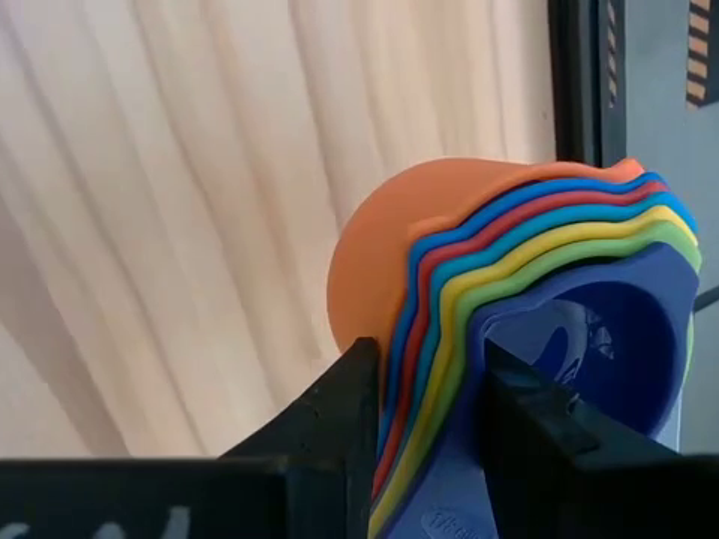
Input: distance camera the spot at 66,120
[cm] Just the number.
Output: 17.6
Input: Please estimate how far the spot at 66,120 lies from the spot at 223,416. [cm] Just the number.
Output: 13.9
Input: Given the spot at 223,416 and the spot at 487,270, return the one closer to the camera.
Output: spot at 487,270
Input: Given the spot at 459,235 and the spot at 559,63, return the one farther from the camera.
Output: spot at 559,63
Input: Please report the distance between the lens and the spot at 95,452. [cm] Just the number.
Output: 21.0
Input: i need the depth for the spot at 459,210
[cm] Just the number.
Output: 9.9
